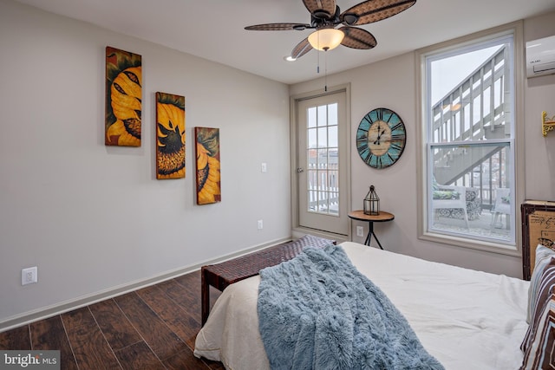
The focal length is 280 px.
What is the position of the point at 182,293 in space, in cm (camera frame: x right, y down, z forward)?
(-91, 104, 268)

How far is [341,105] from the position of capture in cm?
388

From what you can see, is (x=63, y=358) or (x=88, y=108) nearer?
(x=63, y=358)

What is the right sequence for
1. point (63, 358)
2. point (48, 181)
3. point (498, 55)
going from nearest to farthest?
point (63, 358)
point (48, 181)
point (498, 55)

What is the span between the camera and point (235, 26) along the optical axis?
2.50m

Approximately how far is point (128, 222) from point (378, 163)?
2.85m

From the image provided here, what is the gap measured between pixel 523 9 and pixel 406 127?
1317mm

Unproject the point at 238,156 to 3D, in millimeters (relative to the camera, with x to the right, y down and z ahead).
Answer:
(-505, -375, 3666)

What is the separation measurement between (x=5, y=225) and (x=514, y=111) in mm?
4332

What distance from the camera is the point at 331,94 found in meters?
3.97

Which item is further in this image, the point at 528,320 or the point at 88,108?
the point at 88,108

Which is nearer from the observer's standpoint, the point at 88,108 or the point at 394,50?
the point at 88,108

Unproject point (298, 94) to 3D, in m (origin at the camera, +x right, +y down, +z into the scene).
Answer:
(0.32, -1.39, 4.26)

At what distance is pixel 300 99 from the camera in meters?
4.33

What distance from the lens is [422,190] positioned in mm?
3125

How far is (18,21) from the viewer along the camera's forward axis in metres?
2.12

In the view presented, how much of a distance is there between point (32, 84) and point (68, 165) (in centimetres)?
66

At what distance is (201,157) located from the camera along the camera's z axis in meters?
3.22

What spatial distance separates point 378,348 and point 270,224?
3.13 metres

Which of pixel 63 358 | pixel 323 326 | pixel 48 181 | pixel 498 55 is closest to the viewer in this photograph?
pixel 323 326

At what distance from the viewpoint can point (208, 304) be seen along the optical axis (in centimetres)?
199

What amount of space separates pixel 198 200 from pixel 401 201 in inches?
93.0

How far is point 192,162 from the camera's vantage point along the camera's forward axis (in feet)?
10.4
